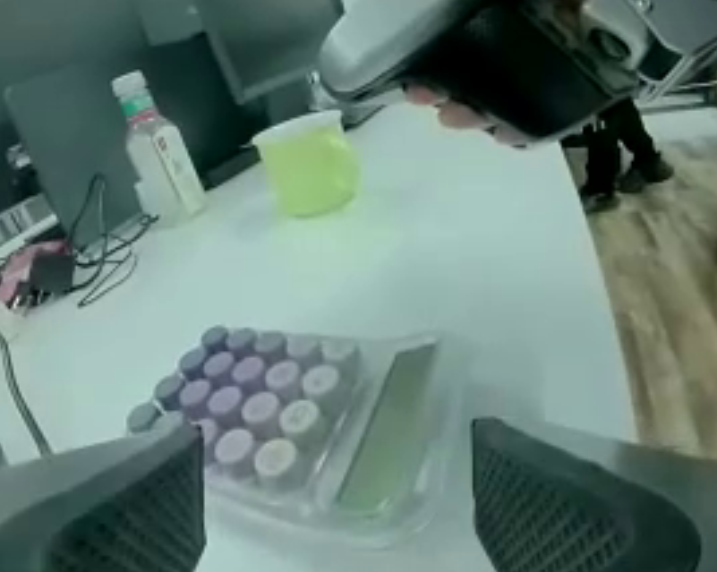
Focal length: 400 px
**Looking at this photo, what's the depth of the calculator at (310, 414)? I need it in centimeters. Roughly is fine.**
15 centimeters.

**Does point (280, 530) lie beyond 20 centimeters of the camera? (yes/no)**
No.

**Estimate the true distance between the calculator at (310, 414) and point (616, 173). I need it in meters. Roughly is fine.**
2.00 meters.

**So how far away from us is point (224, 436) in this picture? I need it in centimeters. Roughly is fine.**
15 centimeters.

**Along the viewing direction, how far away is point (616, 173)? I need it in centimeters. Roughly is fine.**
165 centimeters.

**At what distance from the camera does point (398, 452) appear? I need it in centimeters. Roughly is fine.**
14 centimeters.

